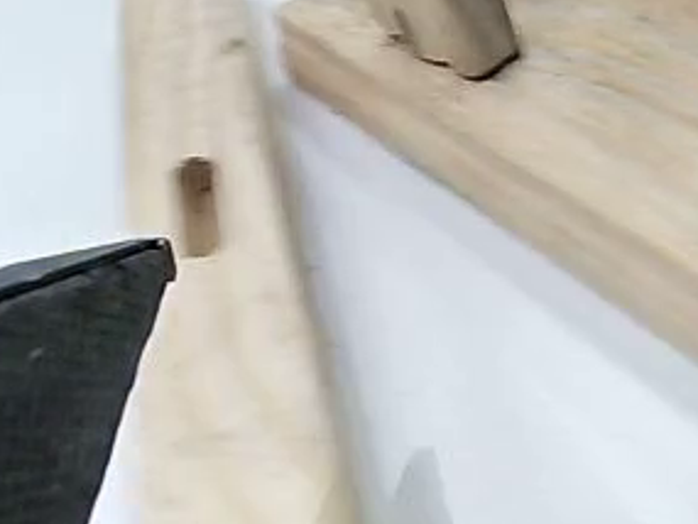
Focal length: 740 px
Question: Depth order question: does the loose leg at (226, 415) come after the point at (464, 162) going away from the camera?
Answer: nope

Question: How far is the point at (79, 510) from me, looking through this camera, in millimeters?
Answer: 86 millimeters

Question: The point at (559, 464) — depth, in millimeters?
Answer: 144 millimeters

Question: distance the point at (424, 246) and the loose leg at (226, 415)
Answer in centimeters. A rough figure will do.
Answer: 7 centimeters

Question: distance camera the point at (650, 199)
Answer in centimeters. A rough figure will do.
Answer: 15 centimeters

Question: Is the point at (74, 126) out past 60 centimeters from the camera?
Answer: nope

